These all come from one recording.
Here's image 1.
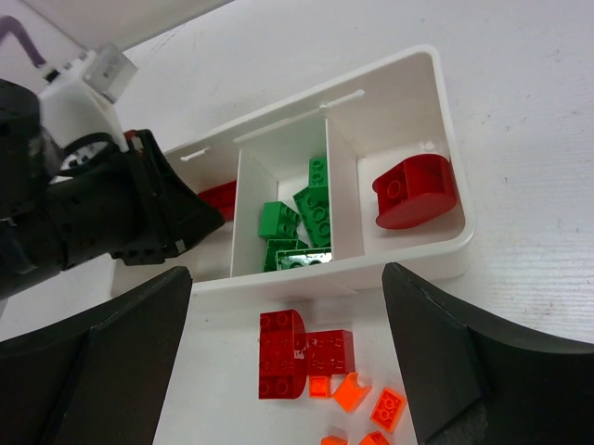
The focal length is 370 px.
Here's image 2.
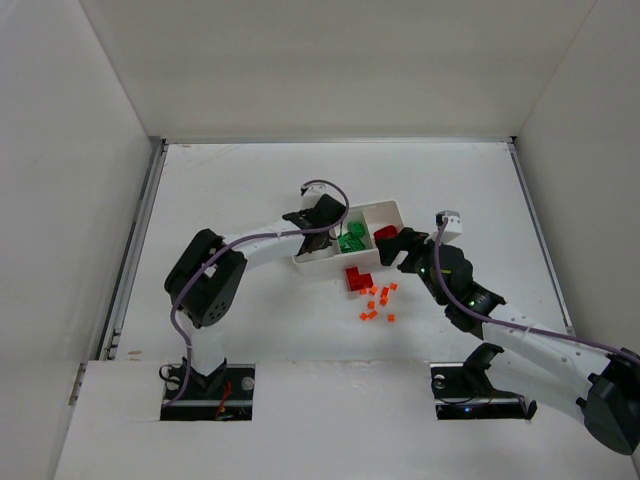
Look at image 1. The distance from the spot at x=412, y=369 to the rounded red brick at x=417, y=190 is 0.16 metres.
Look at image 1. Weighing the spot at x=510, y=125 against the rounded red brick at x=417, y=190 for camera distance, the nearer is the rounded red brick at x=417, y=190.
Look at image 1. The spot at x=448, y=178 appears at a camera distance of 0.24 metres.
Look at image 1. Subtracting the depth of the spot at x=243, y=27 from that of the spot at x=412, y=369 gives -0.42 metres.
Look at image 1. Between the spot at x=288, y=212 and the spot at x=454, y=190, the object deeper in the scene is the spot at x=288, y=212.
